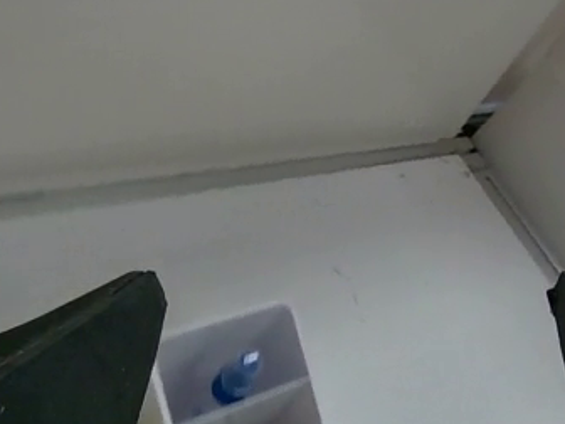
Find the depth of the bottle at (236, 379). Don't use digits.

Forty centimetres.

Find the depth of pixel (229, 278). Don't use digits.

Fifty-nine centimetres.

Find the depth of pixel (147, 323). Don't use digits.

Fifteen centimetres.

Find the depth of pixel (41, 153). Don't use digits.

Fifty-six centimetres.

Find the depth of pixel (199, 371). Don't use digits.

Forty-three centimetres.

